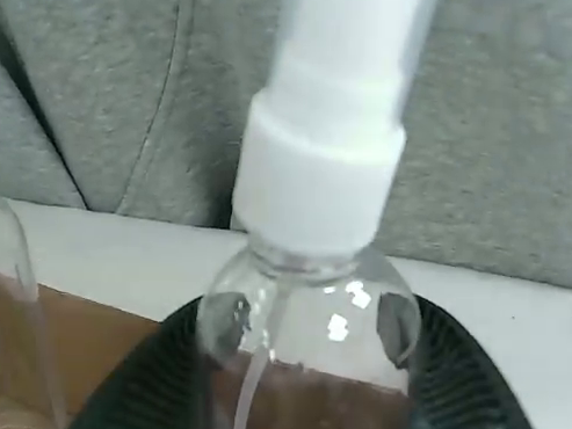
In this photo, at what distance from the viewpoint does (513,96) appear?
0.267m

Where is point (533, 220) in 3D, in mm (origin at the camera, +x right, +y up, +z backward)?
(146, -4, -303)

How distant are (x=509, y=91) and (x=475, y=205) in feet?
0.227

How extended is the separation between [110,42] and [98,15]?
1.5 centimetres

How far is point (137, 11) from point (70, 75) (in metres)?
0.065

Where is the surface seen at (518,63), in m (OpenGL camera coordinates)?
(0.116, 0.076, -0.258)

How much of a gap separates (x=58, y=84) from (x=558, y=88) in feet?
0.944

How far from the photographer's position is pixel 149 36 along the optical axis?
0.302 m

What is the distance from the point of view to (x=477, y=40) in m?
0.256

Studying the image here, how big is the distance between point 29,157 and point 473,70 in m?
0.302

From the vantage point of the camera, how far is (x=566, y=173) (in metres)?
0.285

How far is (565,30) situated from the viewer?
0.810 ft

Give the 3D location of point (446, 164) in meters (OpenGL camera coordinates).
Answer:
(0.091, 0.029, -0.293)

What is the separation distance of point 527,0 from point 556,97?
0.053 m

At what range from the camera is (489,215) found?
11.98 inches

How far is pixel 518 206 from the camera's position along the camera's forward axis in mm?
300

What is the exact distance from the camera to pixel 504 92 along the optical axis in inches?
10.50

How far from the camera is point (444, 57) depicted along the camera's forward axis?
26.3 cm
